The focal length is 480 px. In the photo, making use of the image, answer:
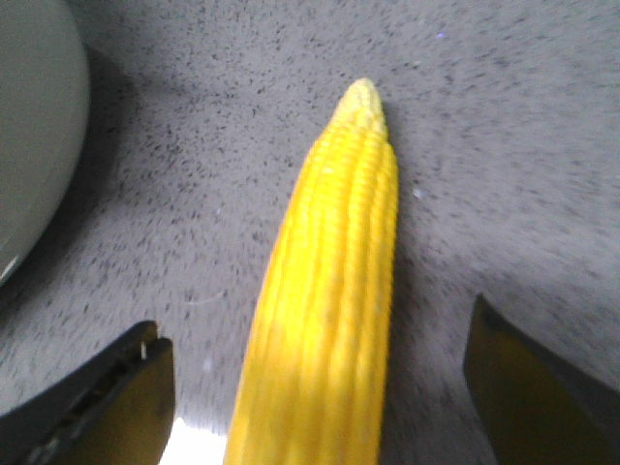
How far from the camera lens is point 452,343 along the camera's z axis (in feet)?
0.623

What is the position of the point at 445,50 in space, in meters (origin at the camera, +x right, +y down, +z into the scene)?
(0.070, -0.087, 0.244)

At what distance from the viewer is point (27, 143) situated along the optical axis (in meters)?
0.199

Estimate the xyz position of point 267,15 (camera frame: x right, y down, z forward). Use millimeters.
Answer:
(-22, -117, 274)

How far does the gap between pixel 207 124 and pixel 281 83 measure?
0.045 m

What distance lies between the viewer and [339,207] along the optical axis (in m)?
0.172

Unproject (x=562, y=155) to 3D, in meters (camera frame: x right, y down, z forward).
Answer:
(0.112, -0.029, 0.212)

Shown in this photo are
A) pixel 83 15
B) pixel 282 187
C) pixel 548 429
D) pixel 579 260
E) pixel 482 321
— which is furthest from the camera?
pixel 83 15

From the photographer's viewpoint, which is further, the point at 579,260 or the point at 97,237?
the point at 97,237

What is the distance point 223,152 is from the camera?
0.243 m

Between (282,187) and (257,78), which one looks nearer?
(282,187)

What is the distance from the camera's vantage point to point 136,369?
0.316ft

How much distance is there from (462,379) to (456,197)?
7.7cm

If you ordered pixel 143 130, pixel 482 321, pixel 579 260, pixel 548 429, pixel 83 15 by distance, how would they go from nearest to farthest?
pixel 548 429
pixel 482 321
pixel 579 260
pixel 143 130
pixel 83 15

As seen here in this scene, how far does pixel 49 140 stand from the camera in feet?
0.693

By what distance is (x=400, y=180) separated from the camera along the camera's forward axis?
8.69 inches

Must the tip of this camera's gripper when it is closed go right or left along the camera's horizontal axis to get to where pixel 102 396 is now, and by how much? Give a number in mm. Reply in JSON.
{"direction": "left", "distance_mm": 39}

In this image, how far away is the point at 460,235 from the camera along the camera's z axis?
0.206 meters

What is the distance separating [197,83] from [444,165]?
0.460ft

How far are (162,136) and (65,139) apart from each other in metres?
0.048

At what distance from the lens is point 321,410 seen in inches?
5.80

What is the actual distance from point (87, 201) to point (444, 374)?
190 mm

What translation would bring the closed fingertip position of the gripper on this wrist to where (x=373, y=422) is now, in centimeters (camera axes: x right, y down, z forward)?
(1.8, 3.2, 3.6)

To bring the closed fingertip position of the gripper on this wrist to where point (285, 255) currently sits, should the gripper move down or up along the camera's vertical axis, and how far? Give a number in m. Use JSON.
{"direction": "up", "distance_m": 0.020}

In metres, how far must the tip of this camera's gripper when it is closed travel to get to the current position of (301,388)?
0.039

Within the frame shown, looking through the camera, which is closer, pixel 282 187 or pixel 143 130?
pixel 282 187

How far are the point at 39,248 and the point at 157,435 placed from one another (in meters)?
0.171
